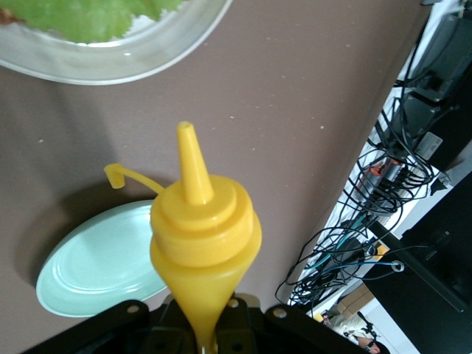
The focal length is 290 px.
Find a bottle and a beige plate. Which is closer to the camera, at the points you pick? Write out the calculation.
Bottle: pixel (203, 228), depth ≈ 8.9 cm
Beige plate: pixel (110, 69), depth ≈ 19.6 cm
Comparison: 8.9 < 19.6
Answer: bottle
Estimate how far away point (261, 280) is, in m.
0.735
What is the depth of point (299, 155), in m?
0.447
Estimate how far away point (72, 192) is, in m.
0.265
